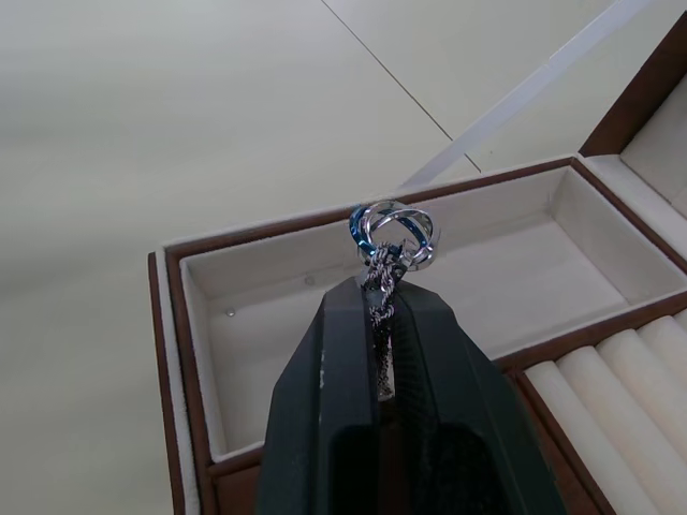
If you measured straight from the surface at (x=563, y=477) to the surface at (x=626, y=430) with a ruler, what would you get?
Answer:
0.024 m
Is the surface at (x=626, y=140) farther from the camera than the surface at (x=353, y=24), or is it the other way around?
Answer:
the surface at (x=353, y=24)
Give the depth of the surface at (x=671, y=462) relative to the camera.
Answer:
0.101 m
Give me the direct distance from the surface at (x=671, y=462) to the surface at (x=426, y=350).
Answer:
0.082 m
How much distance lies between the surface at (x=626, y=140) and the surface at (x=353, y=24), point to point?
Answer:
0.285 m
Give me the depth of the surface at (x=426, y=350).
Answer:
0.069 m
Is the gap between the camera and the surface at (x=367, y=291) smaller than 0.2 m?
Answer:
yes
